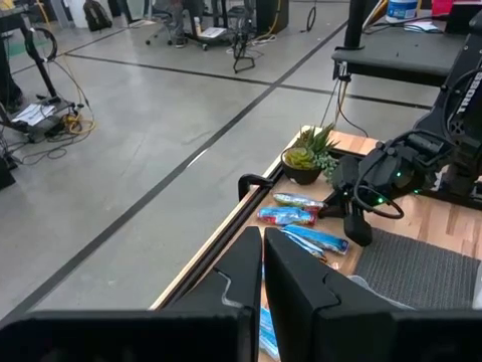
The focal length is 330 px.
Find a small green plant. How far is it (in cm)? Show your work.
Pixel: (299, 156)
Opposite edges: (284, 158), (313, 158)
Span in the image = 313 - 284 = 29 px
Physical span: about 6.5 cm
Distance from the camera = focal length * physical span / span in the image = 330 * 6.5 / 29 = 74.0 cm
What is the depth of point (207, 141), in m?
2.560
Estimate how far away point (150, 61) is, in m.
4.145
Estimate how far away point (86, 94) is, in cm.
357.6
